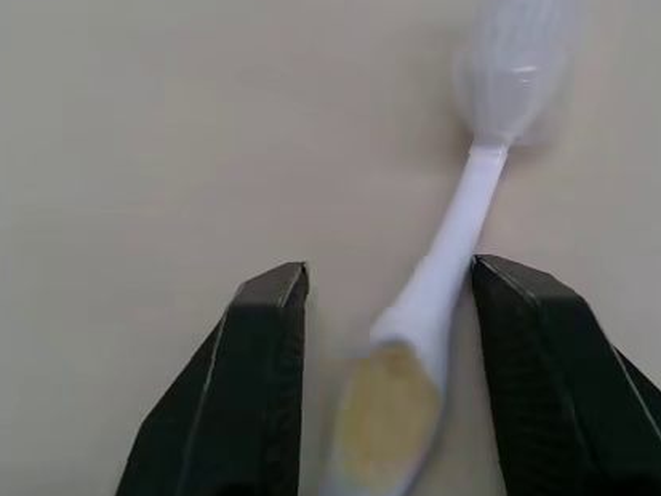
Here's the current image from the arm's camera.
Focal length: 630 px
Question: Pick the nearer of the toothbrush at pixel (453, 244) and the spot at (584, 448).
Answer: The spot at (584, 448), by the look of it.

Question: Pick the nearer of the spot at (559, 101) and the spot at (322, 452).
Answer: The spot at (322, 452), by the look of it.

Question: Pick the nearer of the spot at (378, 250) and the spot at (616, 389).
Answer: The spot at (616, 389), by the look of it.

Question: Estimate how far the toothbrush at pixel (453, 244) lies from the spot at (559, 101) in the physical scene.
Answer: approx 3.6 cm

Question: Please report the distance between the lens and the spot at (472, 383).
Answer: About 8.8 cm from the camera.

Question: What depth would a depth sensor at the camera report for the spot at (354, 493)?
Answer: Roughly 8.2 cm.

